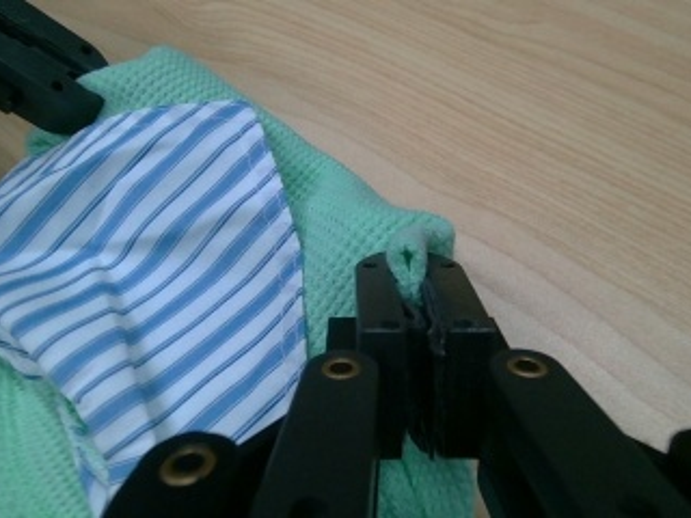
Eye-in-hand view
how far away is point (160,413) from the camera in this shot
Maybe 10.5 centimetres.
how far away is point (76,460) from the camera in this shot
Maybe 10.7 centimetres.
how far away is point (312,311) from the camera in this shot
Maybe 10.9 centimetres.
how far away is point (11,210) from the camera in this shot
Maybe 12.3 centimetres.
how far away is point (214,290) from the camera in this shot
Maybe 12.1 centimetres.
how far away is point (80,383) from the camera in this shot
Maybe 10.1 centimetres.
